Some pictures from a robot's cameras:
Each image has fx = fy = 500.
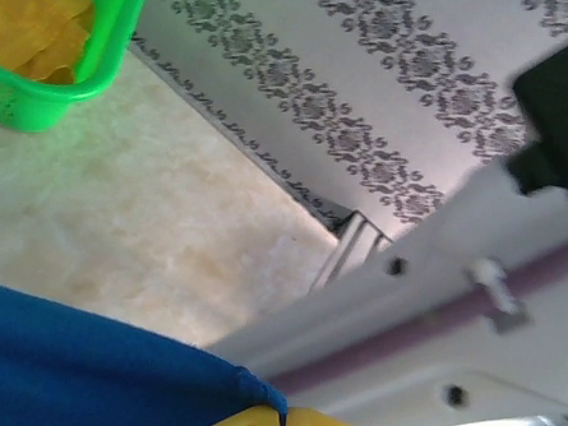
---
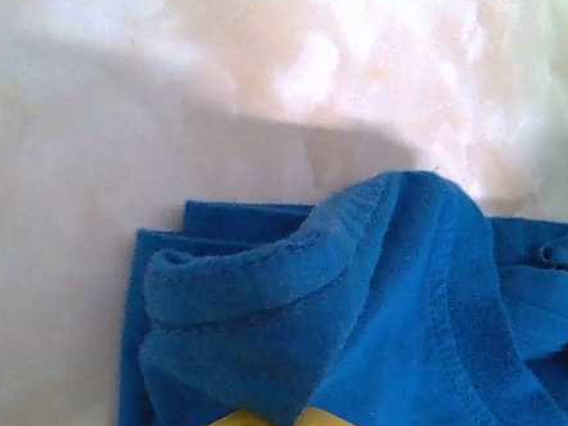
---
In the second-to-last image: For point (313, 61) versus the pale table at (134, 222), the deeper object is point (313, 61).
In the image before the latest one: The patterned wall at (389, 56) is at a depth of 56 cm.
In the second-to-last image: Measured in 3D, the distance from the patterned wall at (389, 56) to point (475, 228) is 48 cm.
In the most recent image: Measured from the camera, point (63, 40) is 10 cm away.
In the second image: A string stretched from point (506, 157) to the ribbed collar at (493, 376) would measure 10 cm.
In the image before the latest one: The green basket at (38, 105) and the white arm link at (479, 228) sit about 41 cm from each other.
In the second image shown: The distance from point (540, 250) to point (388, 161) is 8 cm.
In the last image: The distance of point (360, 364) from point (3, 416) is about 8 cm.
